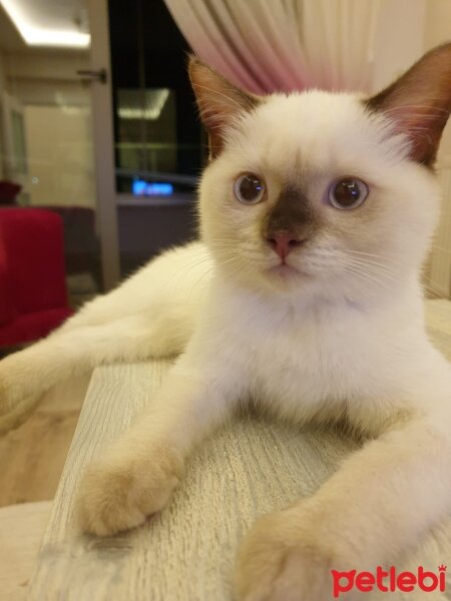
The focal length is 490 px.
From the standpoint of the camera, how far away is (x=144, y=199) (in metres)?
4.59

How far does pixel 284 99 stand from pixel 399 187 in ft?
0.98

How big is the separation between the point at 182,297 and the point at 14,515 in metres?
0.60

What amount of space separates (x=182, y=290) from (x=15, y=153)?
10.4 ft

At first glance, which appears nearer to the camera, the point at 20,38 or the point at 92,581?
the point at 92,581

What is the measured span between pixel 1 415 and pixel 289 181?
79 cm

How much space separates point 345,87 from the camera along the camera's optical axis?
229 cm

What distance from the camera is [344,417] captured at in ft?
2.76

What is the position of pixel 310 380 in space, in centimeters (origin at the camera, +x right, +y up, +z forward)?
(14, -13, 81)

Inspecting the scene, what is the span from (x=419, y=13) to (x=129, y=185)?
9.35 feet

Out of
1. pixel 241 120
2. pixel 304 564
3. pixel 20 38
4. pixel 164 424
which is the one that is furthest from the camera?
pixel 20 38

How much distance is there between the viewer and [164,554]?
22.0 inches

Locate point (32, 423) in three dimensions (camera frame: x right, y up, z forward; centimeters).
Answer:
(-81, -52, 208)

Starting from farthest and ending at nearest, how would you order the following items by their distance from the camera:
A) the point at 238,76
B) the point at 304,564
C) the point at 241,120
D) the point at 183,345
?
the point at 238,76, the point at 183,345, the point at 241,120, the point at 304,564

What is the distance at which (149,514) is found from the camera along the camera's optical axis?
0.61 metres

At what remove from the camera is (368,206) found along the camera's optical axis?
0.75 metres

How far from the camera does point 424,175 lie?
826 mm

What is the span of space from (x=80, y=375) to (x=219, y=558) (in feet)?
2.46

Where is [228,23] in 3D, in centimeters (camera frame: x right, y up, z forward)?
(1, 136, 242)

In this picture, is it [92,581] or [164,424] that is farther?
[164,424]

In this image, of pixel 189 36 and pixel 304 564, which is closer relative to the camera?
pixel 304 564

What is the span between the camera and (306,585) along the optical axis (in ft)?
1.58

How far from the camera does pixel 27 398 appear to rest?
1.14 m
